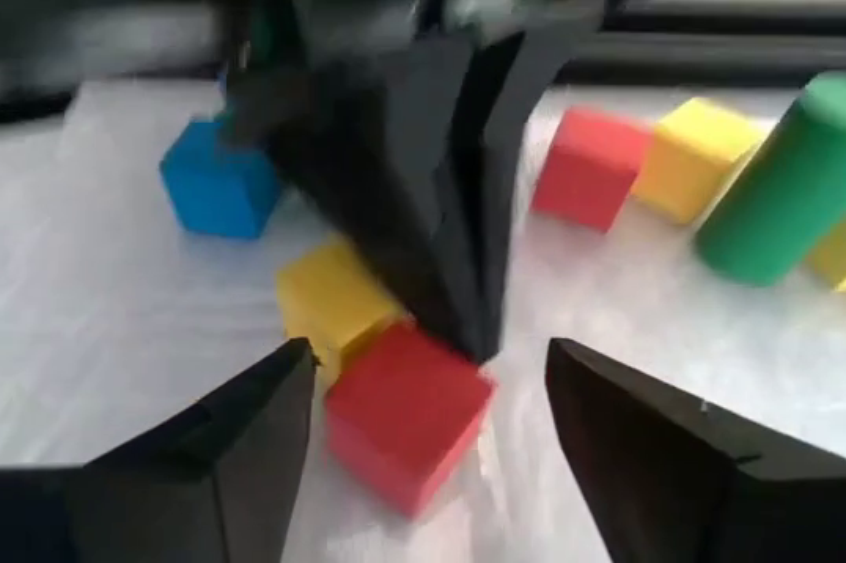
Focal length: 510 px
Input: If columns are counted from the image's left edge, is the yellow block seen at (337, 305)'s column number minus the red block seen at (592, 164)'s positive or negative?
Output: negative
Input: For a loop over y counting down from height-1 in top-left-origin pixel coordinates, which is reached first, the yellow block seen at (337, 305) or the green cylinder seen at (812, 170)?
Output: the yellow block
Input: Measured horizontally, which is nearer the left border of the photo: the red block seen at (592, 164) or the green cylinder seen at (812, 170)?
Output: the red block
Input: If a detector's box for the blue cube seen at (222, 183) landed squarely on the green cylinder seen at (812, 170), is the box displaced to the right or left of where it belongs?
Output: right
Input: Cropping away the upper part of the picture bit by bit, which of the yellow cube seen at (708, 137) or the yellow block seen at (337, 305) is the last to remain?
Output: the yellow block
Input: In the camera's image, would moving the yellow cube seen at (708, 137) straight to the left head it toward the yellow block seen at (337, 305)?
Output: yes
